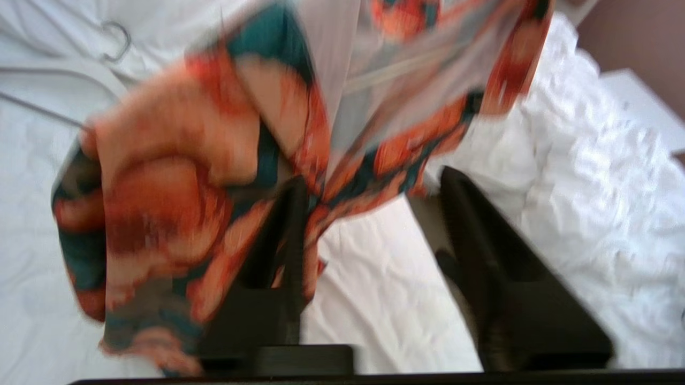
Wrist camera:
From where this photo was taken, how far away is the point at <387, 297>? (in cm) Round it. 69 cm.
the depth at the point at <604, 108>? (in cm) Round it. 130 cm.
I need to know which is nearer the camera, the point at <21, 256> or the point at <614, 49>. It looks like the point at <21, 256> is nearer.
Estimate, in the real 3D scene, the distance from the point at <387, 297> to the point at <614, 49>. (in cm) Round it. 242 cm
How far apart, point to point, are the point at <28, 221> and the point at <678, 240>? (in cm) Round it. Roughly 164 cm.
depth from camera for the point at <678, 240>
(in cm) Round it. 106 cm from the camera.
